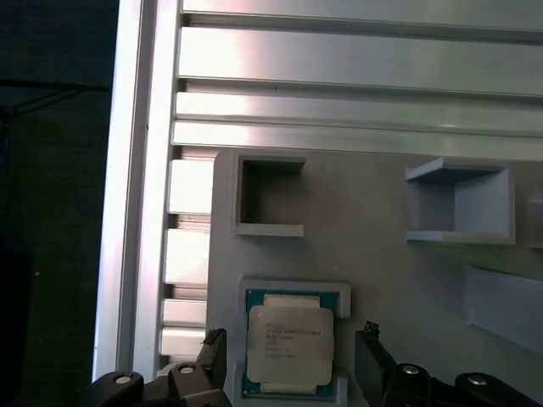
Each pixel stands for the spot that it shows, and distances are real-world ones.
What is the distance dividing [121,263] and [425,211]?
17.3 cm

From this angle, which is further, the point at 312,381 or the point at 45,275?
the point at 45,275

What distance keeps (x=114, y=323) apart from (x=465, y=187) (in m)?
0.206

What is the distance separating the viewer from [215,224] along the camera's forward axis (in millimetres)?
186

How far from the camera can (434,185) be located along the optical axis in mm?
187

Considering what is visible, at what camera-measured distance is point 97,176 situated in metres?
1.037

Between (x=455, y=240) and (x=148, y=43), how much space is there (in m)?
0.198

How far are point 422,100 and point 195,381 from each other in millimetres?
189

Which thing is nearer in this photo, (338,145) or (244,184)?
(244,184)

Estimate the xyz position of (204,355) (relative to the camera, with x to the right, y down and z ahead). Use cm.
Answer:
(-2.4, 5.5, 12.5)

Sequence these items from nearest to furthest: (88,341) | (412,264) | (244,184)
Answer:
(244,184) → (412,264) → (88,341)

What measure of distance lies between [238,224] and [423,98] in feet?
0.448

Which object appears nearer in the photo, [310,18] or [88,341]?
[310,18]

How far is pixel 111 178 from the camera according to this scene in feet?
0.632

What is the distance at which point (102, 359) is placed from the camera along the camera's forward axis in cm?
18.8

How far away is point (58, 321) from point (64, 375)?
6.32 inches

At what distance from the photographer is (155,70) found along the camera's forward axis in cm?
19.7

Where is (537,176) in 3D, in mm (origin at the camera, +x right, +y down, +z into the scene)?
(152, -18, 189)

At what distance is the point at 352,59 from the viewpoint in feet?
0.647

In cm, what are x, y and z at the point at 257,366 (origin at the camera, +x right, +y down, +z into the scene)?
(-0.6, 7.9, 16.6)

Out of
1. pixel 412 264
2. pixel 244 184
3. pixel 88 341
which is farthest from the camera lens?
pixel 88 341

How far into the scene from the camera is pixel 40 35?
3.505ft

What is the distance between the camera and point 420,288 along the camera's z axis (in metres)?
0.184
